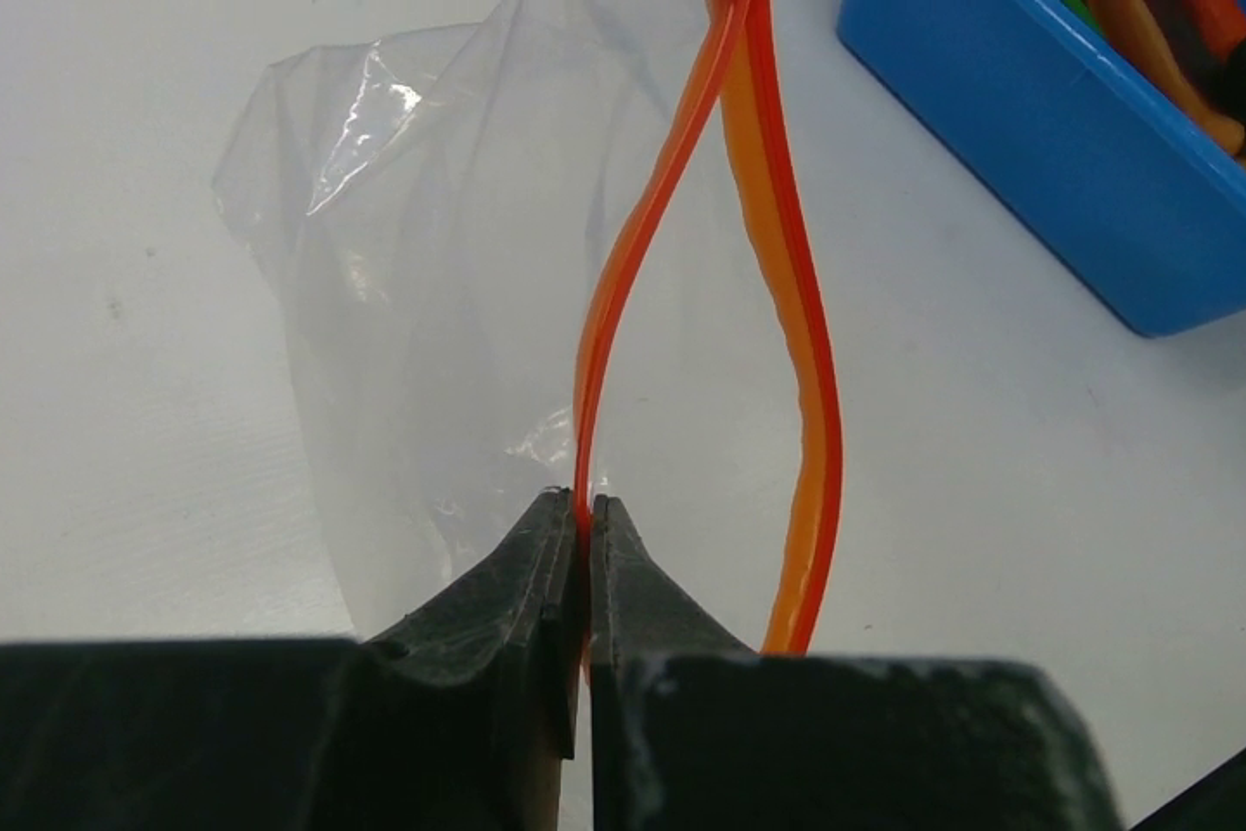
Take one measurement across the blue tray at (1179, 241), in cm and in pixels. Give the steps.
Physical size ≈ 12.2 cm
Edges: (1026, 223), (1141, 76)
Apparent size = √((1141 − 1026)² + (223 − 76)²) = 187 px
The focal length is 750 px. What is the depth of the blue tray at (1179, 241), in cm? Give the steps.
Depth = focal length × physical size ÷ apparent size = 750 × 12.2 ÷ 187 = 48.9 cm
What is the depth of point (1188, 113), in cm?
54.1
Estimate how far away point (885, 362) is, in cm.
46.8
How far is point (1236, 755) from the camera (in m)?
0.419
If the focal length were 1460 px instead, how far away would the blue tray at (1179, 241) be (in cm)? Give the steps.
Depth = focal length × physical size ÷ apparent size = 1460 × 12.2 ÷ 187 = 95.3 cm
